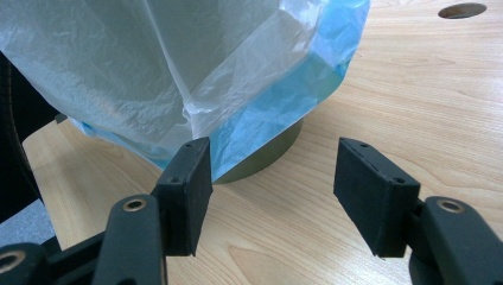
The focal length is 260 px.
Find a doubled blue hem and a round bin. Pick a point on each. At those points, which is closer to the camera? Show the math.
Doubled blue hem: pixel (279, 101), depth ≈ 13.9 cm
Round bin: pixel (269, 156), depth ≈ 23.4 cm
Comparison: 13.9 < 23.4
Answer: doubled blue hem
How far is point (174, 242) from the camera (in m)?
0.076
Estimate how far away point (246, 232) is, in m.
0.196
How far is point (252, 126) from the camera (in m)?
0.148
